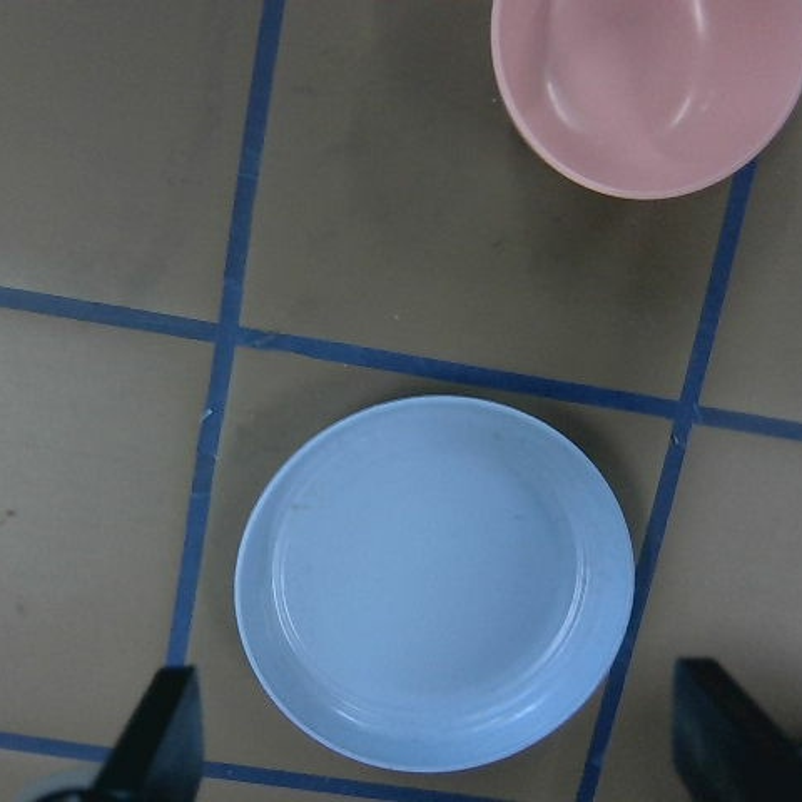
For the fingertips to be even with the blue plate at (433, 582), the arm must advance 247mm.
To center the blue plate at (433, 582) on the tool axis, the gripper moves 19mm right and 66mm down.
